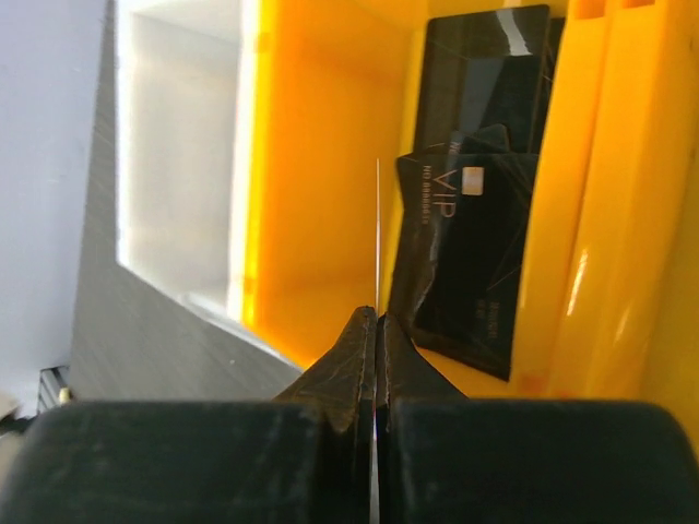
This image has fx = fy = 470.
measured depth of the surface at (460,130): 19.0 cm
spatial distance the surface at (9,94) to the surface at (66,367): 36.4 cm
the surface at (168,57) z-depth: 25.5 cm
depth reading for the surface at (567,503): 2.9 cm
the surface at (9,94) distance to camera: 49.4 cm
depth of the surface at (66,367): 67.6 cm
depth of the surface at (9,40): 47.5 cm
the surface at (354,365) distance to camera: 9.4 cm
